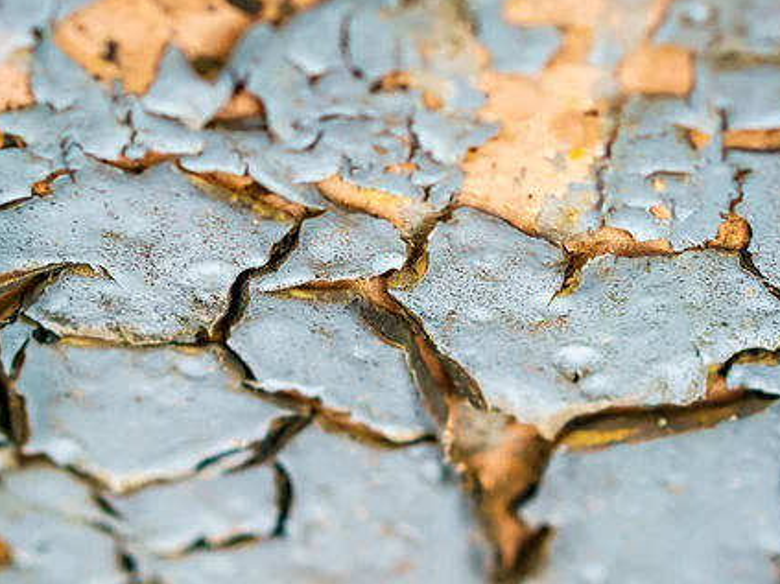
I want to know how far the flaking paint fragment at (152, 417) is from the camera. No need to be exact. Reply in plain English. It's roughly 4 in from the lens.
